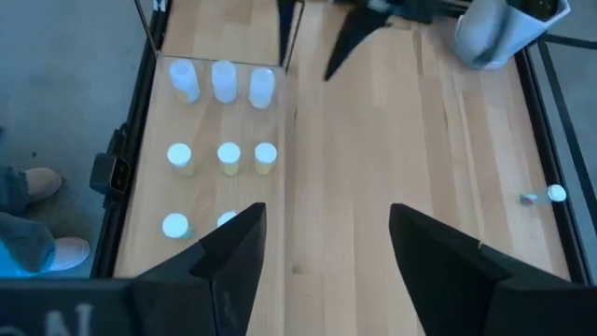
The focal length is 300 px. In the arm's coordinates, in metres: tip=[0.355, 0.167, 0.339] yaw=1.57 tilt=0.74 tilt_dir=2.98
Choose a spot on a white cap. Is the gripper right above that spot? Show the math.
White cap: pixel (179, 150)
Going straight down, the gripper lands at: (271, 265)
Error right in the picture ≈ -0.117 m
Error up in the picture ≈ 0.122 m
Picture right, in the arm's axes = (cos(yaw), sin(yaw)) = (cos(1.57), sin(1.57)) = (0.001, 1.000)
Picture up, in the arm's axes = (-sin(yaw), cos(yaw)) = (-1.000, 0.001)
Move = error right × picture right + error up × picture up = -0.117 × (0.001, 1.000) + 0.122 × (-1.000, 0.001) = (-0.122, -0.117) m
New position = tip + move = (0.355, 0.167) + (-0.122, -0.117) = (0.233, 0.050) m
Distance to move = √((-0.122)² + (-0.117)²) = 0.169 m
Lined up (within 0.02 m)? 0.169 ≥ 0.02, so no
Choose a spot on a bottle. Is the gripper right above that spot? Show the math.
Bottle: pixel (183, 75)
Going straight down, the gripper lands at: (271, 265)
Error right in the picture ≈ -0.127 m
Error up in the picture ≈ 0.227 m
Picture right, in the arm's axes = (cos(yaw), sin(yaw)) = (cos(1.57), sin(1.57)) = (0.001, 1.000)
Picture up, in the arm's axes = (-sin(yaw), cos(yaw)) = (-1.000, 0.001)
Move = error right × picture right + error up × picture up = -0.127 × (0.001, 1.000) + 0.227 × (-1.000, 0.001) = (-0.227, -0.127) m
New position = tip + move = (0.355, 0.167) + (-0.227, -0.127) = (0.128, 0.040) m
Distance to move = √((-0.227)² + (-0.127)²) = 0.260 m
Lined up (within 0.02 m)? 0.260 ≥ 0.02, so no
